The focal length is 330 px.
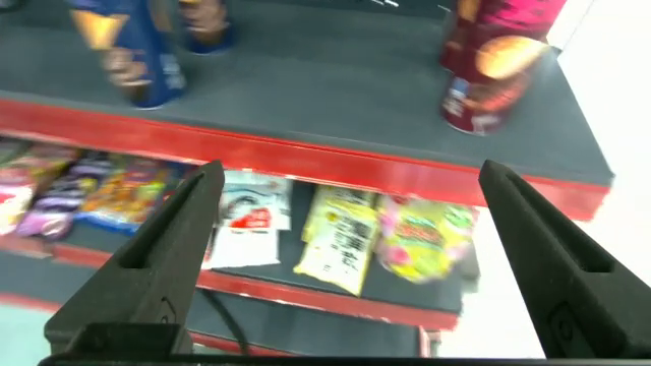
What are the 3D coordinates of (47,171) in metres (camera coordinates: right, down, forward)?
(-0.651, -0.029, 0.787)

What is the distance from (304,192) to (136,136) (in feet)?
1.533

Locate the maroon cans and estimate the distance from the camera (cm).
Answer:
[493,71], 28.6 cm

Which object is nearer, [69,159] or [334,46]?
[334,46]

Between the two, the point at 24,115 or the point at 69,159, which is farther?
the point at 69,159

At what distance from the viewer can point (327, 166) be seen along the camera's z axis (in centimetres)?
33.3

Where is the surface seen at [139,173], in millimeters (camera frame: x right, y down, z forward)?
(-426, -24, 775)

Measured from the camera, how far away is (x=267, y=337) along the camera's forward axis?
0.968 metres

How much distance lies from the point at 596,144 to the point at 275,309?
89.3cm

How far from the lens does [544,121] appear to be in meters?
0.353

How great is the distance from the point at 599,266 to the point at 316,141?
26.5 cm

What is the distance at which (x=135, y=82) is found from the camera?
1.047 feet

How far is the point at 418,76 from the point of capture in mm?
403

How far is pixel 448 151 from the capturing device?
0.318 m

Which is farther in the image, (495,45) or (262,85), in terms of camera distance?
(262,85)

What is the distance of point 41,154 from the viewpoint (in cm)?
83.1

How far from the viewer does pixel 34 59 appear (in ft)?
1.359
